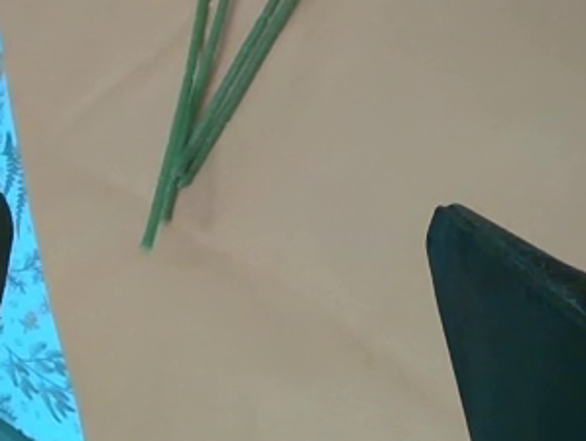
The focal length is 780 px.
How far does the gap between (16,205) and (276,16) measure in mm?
219

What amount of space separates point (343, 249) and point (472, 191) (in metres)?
0.062

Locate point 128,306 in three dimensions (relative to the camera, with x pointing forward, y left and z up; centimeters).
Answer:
(41.0, 8.7, -4.4)

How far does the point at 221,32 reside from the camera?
38.4 cm

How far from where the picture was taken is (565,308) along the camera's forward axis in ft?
0.319

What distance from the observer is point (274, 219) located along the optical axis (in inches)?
14.11

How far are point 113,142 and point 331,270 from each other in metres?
0.159

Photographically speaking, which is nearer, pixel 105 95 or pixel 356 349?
pixel 356 349

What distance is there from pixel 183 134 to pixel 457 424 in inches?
7.25

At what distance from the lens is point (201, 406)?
1.237 ft

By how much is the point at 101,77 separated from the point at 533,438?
37.5 cm

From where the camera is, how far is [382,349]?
32.4 cm

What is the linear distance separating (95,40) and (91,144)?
0.207ft

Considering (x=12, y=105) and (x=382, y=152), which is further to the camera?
(x=12, y=105)

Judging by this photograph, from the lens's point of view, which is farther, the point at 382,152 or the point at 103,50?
the point at 103,50

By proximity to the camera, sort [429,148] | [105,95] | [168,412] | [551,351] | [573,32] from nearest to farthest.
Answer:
[551,351] → [573,32] → [429,148] → [168,412] → [105,95]

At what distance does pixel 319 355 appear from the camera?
0.342 m

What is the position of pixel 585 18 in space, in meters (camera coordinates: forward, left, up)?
(0.283, -0.106, 0.074)

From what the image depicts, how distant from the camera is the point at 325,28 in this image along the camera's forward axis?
34.8 cm

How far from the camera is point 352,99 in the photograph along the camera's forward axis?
33.8cm

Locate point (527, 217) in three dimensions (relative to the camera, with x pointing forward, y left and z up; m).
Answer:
(0.293, -0.085, 0.002)

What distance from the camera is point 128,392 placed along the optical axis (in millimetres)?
406

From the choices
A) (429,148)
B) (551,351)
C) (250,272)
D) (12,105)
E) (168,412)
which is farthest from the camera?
(12,105)
